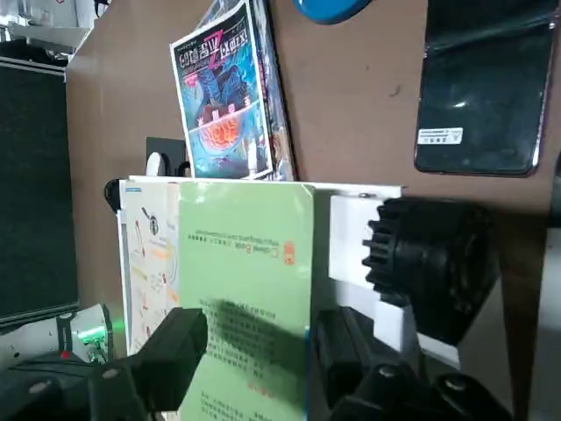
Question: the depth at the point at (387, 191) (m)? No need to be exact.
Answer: 0.14

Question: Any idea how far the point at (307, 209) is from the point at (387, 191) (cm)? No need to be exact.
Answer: 3

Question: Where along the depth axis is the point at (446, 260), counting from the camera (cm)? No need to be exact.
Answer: 10

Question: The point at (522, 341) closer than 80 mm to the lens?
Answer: no

